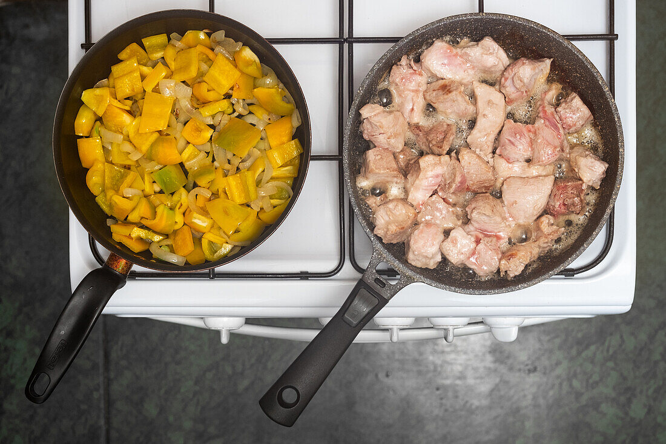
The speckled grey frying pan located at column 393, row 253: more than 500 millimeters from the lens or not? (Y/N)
Y
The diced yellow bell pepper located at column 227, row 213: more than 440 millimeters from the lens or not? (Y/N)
Y
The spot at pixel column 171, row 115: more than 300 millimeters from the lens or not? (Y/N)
Y
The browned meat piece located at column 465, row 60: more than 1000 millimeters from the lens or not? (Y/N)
N
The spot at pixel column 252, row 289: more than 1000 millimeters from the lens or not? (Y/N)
N
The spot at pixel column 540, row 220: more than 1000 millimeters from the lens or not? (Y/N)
N
